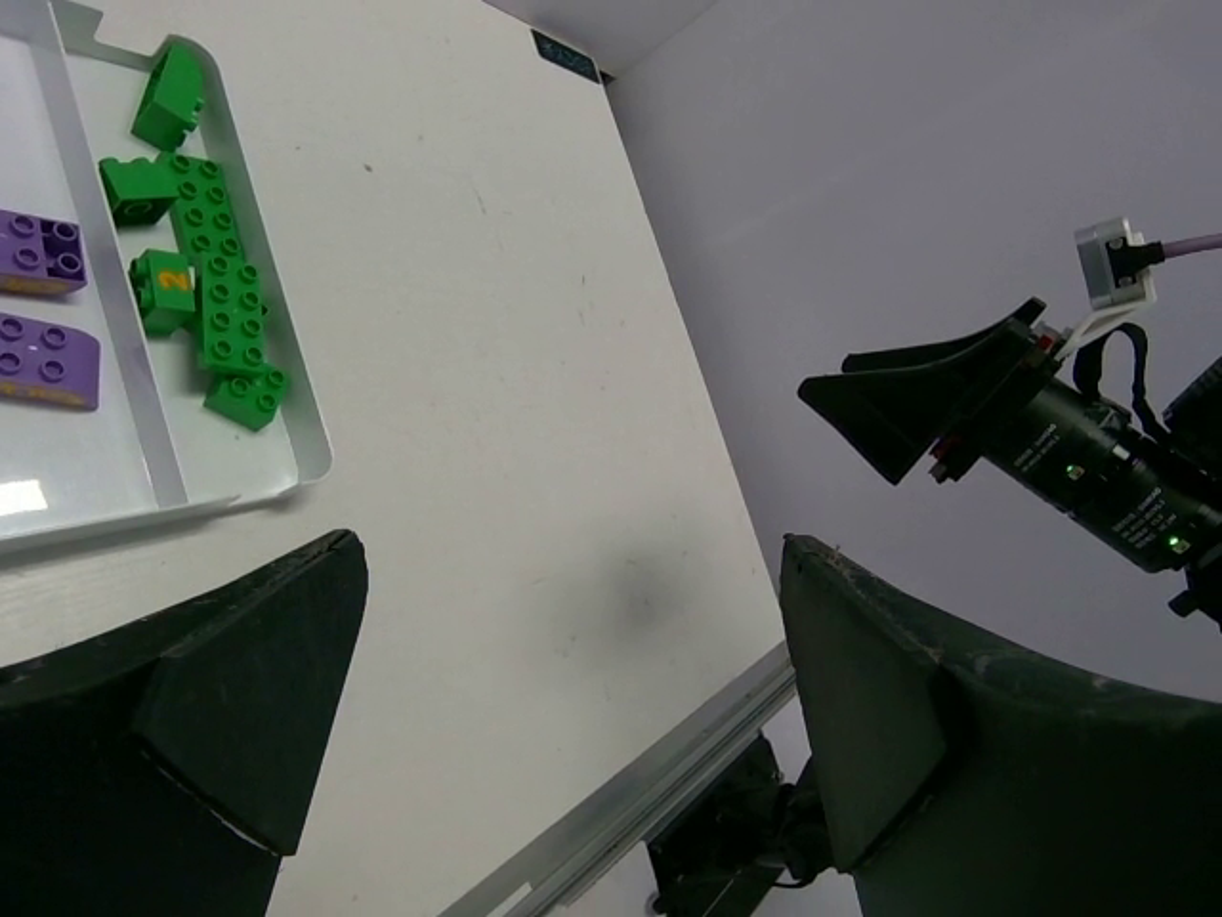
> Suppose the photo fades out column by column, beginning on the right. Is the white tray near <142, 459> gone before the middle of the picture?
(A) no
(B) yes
A
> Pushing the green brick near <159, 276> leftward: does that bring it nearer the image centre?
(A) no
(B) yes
A
